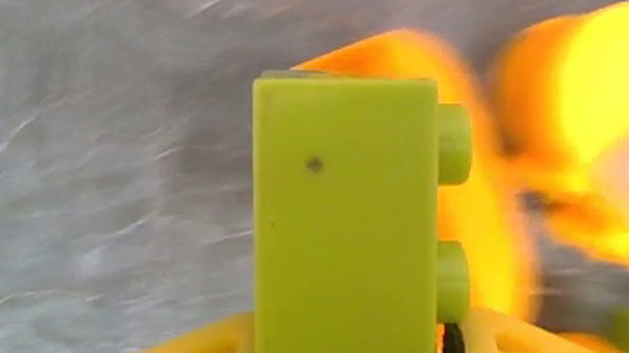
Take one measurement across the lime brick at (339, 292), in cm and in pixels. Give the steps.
Actual size ≈ 2.4 cm
Edges: (253, 292), (468, 292)
Size in pixels = 468 - 253 = 215 px
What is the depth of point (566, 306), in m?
0.166
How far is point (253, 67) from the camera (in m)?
0.154
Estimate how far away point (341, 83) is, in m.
0.069
